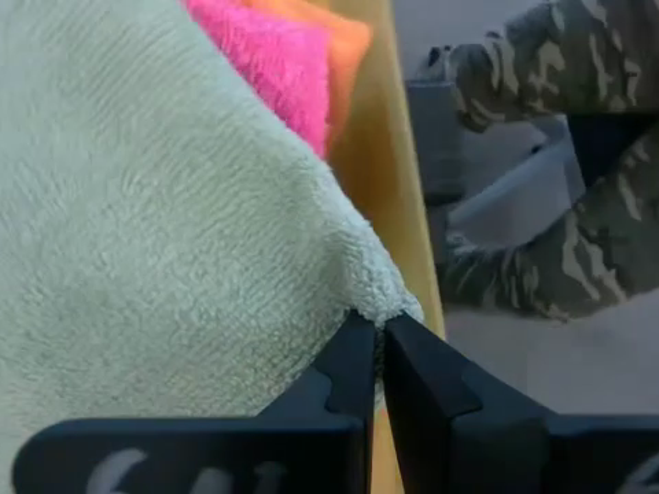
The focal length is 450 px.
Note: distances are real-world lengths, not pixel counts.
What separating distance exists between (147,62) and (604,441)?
0.433 feet

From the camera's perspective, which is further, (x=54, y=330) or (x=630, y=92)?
(x=630, y=92)

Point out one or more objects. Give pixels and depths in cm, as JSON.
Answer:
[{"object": "green towel", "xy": [361, 291], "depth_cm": 10.2}, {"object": "hot pink towel", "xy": [275, 62], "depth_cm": 14.1}, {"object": "yellow tray", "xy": [391, 179], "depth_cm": 15.8}]

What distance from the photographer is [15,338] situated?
12.4cm

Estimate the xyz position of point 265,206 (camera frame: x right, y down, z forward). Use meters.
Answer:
(-0.017, -0.011, 0.119)

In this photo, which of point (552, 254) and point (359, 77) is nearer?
point (359, 77)

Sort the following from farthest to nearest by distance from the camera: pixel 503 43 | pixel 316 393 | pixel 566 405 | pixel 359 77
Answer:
pixel 566 405 > pixel 503 43 > pixel 359 77 > pixel 316 393

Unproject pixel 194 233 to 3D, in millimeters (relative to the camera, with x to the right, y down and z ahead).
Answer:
(-37, -4, 121)

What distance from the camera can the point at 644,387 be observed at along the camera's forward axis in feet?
3.661

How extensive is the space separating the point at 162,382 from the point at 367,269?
0.211 ft

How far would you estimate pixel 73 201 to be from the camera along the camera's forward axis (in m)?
0.124

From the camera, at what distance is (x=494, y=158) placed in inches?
41.56

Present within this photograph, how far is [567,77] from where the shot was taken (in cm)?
52.4

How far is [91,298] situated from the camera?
0.122 meters

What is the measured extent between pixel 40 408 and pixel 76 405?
0.034 ft

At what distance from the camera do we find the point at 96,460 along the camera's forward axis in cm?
3.6

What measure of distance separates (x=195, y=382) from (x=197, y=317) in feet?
0.057

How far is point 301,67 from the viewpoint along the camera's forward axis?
0.144 metres
